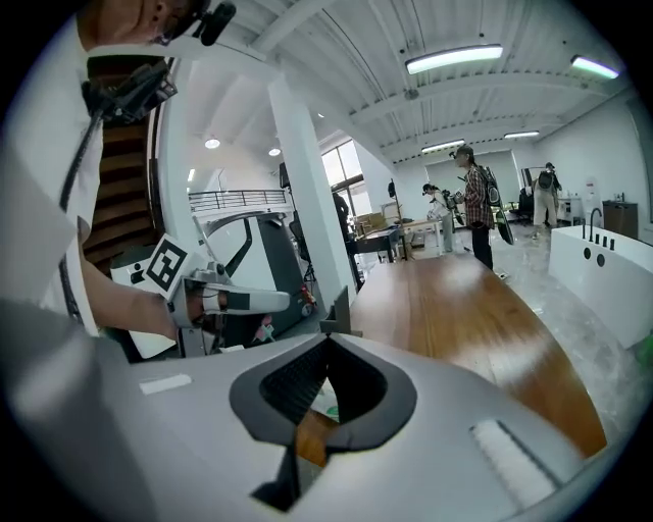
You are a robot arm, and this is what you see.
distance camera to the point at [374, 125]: 250 cm
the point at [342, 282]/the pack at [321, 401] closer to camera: The pack at [321, 401]
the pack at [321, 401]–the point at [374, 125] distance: 387 cm
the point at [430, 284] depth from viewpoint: 56 cm
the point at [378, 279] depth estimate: 77 cm
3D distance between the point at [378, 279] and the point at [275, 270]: 83 cm
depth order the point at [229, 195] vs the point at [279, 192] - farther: The point at [279, 192]
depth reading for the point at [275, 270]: 123 cm
